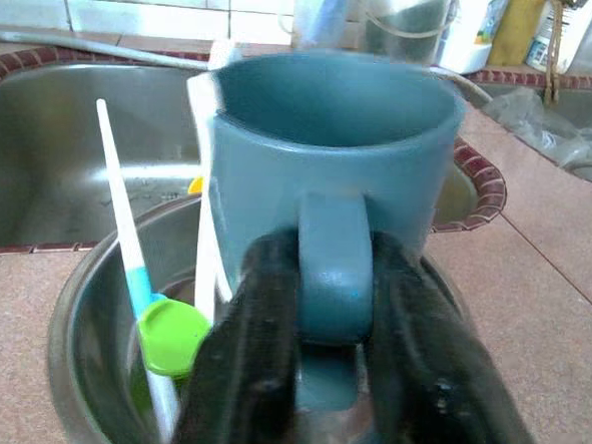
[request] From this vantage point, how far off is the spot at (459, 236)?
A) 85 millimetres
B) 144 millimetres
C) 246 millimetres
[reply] C)
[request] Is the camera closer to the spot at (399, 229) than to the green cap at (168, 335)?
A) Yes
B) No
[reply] A)
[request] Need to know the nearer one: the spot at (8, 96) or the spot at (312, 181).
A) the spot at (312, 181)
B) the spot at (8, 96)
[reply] A)
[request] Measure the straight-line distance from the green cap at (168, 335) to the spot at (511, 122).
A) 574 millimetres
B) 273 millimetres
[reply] A)
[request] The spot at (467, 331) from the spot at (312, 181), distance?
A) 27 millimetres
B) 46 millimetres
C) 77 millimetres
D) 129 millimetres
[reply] B)
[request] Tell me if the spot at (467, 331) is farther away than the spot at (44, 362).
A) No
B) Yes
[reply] A)
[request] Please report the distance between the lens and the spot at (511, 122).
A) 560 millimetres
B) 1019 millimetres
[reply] A)
